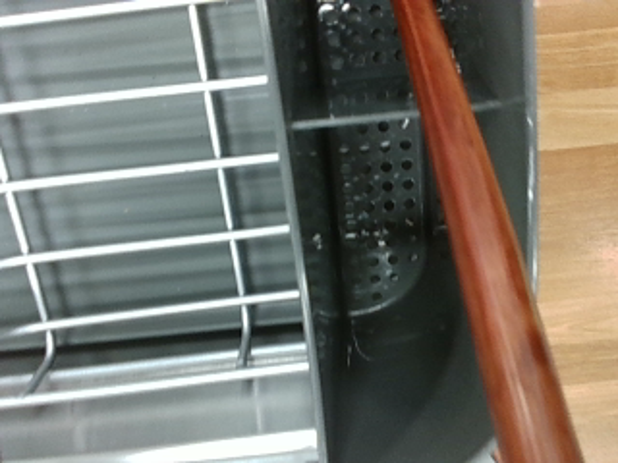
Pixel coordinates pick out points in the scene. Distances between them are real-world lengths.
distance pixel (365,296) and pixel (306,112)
Approximately 119 mm.
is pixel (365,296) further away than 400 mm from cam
No.
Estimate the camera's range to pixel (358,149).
Approximately 230 mm.
